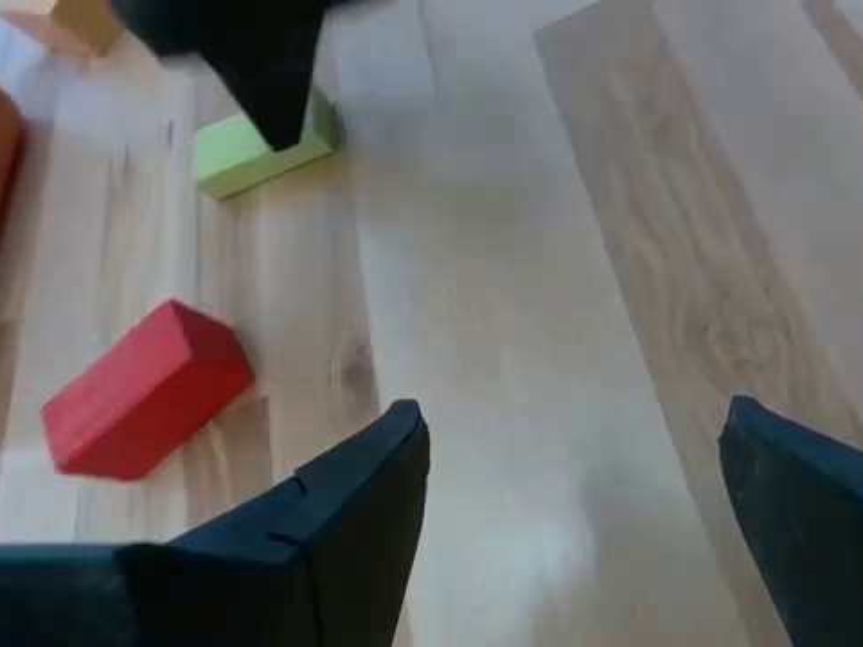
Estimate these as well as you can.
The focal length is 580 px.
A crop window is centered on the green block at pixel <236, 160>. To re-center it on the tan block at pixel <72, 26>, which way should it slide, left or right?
left

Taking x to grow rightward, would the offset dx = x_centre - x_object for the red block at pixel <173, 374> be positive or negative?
positive

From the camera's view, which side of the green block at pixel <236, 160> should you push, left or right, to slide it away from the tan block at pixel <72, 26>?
left

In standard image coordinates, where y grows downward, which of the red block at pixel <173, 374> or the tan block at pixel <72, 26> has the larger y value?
the red block

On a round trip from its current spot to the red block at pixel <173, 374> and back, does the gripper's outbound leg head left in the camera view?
yes

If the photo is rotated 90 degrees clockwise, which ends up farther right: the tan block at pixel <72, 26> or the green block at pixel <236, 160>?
the tan block

